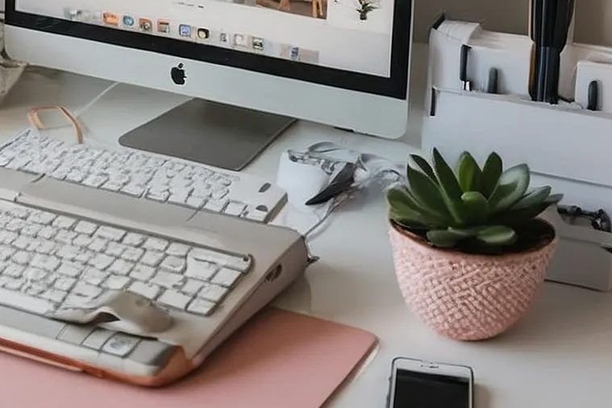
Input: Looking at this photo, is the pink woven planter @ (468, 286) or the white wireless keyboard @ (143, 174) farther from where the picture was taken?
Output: The white wireless keyboard
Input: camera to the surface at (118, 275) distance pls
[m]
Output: Roughly 1.724 m
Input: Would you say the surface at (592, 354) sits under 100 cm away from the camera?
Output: No
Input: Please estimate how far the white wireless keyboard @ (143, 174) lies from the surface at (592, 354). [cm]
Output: Roughly 51.7 cm
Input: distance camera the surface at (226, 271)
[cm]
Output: Roughly 172.0 cm
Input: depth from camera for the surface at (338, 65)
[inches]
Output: Roughly 79.0 in
